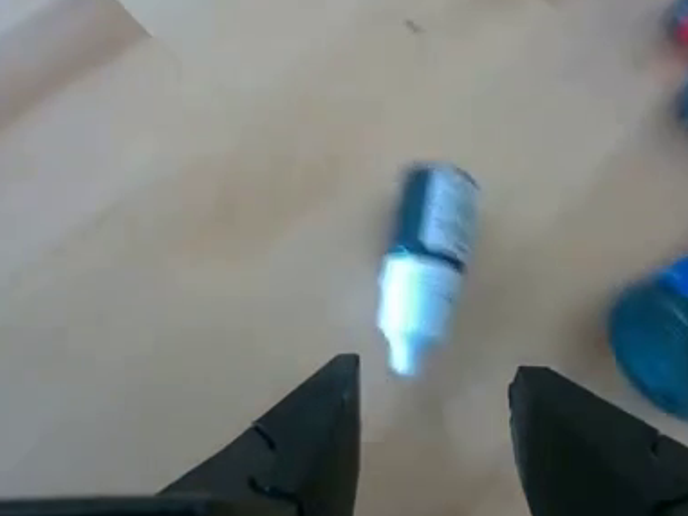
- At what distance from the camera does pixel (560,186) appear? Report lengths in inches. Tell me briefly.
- That's 6.3 inches.
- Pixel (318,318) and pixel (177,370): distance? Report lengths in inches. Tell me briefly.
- Looks like 1.3 inches.
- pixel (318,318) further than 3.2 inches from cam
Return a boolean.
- true
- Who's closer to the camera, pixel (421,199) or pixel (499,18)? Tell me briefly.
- Pixel (421,199), I think.
